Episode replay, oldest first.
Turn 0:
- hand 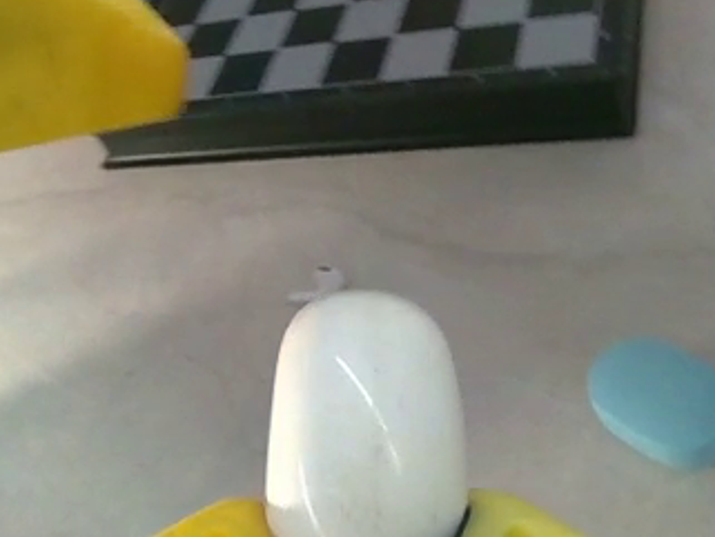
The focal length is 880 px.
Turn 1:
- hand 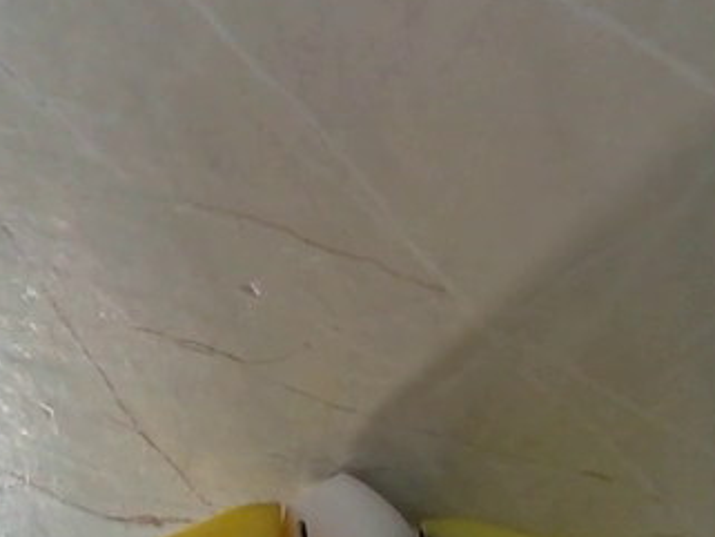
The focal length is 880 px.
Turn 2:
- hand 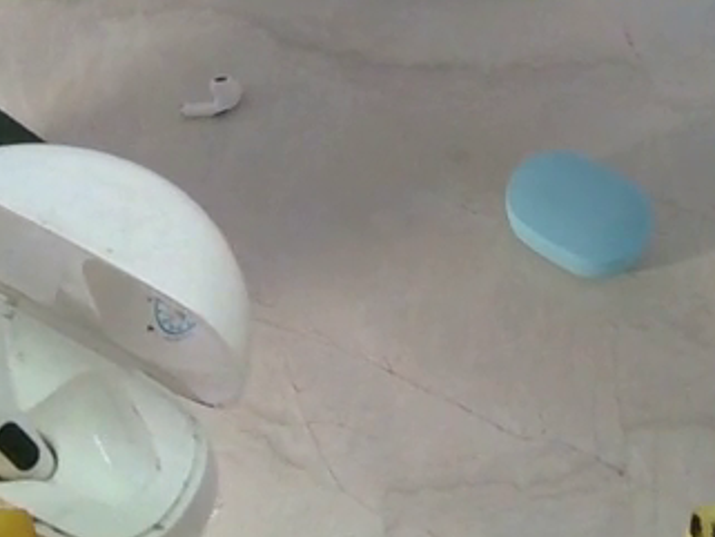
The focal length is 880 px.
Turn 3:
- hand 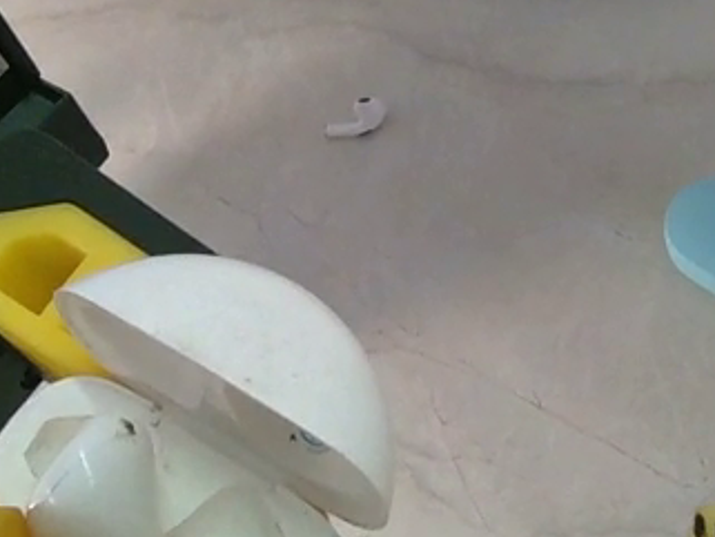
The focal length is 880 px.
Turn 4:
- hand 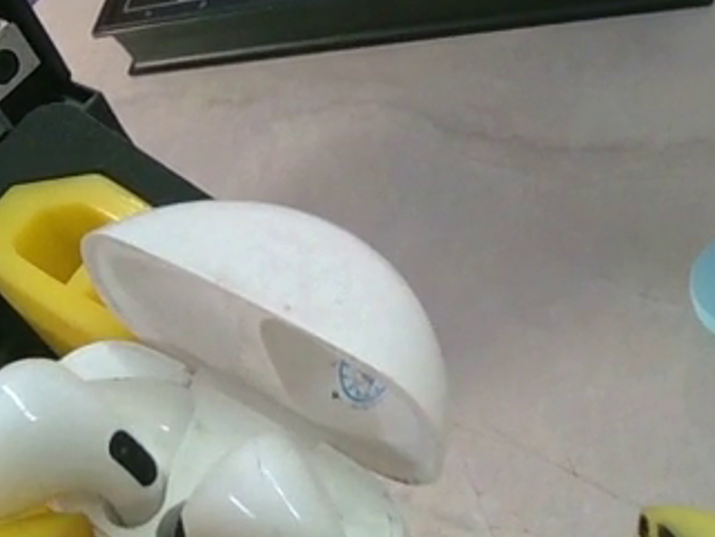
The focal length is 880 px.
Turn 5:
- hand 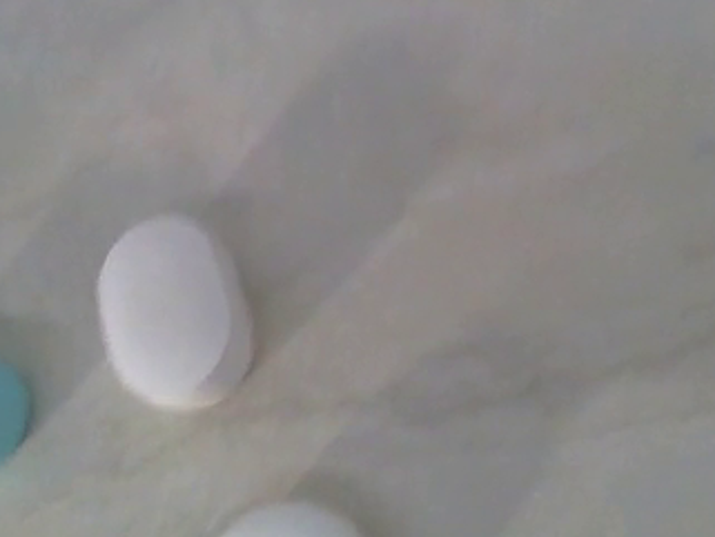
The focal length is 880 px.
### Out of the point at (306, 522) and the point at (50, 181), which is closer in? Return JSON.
{"answer": "point at (306, 522)"}

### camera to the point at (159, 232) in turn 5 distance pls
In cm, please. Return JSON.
{"answer_cm": 26.9}

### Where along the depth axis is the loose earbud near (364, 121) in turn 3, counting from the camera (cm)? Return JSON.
{"answer_cm": 42.5}

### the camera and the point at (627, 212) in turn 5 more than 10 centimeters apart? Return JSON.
{"answer": true}

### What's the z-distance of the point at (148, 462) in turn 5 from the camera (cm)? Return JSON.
{"answer_cm": 27.1}

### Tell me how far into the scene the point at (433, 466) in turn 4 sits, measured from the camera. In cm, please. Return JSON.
{"answer_cm": 8.9}

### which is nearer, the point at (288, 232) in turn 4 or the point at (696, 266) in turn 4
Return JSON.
{"answer": "point at (288, 232) in turn 4"}

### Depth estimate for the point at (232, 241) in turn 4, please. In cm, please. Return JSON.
{"answer_cm": 9.0}

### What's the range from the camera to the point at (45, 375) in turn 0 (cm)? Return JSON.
{"answer_cm": 50.0}

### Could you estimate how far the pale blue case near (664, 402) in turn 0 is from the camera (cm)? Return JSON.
{"answer_cm": 34.6}

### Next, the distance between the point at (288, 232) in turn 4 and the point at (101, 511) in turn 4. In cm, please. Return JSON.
{"answer_cm": 3.4}

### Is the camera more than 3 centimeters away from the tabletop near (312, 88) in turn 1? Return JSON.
{"answer": true}

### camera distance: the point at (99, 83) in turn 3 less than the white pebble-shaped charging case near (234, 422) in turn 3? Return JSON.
{"answer": false}

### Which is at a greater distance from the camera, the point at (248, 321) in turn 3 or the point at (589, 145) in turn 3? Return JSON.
{"answer": "point at (589, 145) in turn 3"}

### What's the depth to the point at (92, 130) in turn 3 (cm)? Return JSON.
{"answer_cm": 16.5}

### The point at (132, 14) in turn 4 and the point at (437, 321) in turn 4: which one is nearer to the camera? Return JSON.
{"answer": "point at (437, 321) in turn 4"}

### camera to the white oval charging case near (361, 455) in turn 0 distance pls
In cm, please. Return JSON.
{"answer_cm": 8.3}

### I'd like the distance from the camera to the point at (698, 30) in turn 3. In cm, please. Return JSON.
{"answer_cm": 39.4}

